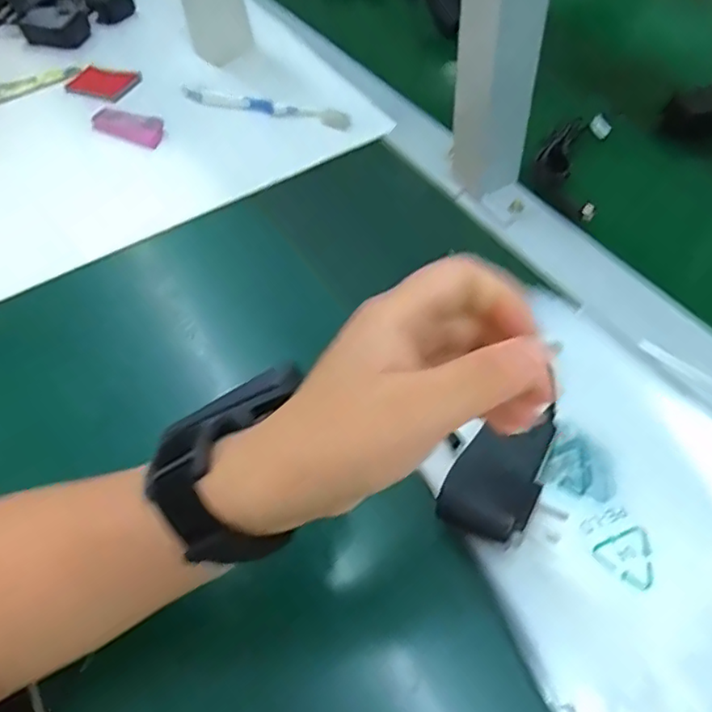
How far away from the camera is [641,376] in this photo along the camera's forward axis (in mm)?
375

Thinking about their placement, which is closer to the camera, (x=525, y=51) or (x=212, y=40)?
(x=525, y=51)

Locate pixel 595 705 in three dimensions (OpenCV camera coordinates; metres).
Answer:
(0.108, 0.158, 0.273)

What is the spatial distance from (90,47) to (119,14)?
0.058 meters

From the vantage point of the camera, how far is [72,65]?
68.8 centimetres

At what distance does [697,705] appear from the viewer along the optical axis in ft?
0.902

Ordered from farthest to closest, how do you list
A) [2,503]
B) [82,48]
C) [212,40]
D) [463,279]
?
[82,48] → [212,40] → [2,503] → [463,279]

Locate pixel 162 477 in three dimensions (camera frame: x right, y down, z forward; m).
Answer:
(-0.074, 0.046, 0.230)

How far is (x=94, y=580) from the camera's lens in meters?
0.253

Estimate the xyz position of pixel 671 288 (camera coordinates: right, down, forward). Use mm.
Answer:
(412, -89, 785)

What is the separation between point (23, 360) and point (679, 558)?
480mm

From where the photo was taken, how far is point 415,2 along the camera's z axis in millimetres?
773

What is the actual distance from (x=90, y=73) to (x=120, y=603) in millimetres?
617

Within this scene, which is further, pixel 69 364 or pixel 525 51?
pixel 69 364

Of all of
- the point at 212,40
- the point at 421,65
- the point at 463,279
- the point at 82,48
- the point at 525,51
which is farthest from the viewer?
the point at 421,65

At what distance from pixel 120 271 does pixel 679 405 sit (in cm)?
41.7

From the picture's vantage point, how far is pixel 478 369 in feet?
0.656

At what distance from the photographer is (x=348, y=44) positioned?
0.849 metres

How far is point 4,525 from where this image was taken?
261 mm

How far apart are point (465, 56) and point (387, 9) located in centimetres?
46.3

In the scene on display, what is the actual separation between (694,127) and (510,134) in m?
0.195

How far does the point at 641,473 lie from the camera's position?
1.091 feet

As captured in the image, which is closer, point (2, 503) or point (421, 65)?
point (2, 503)
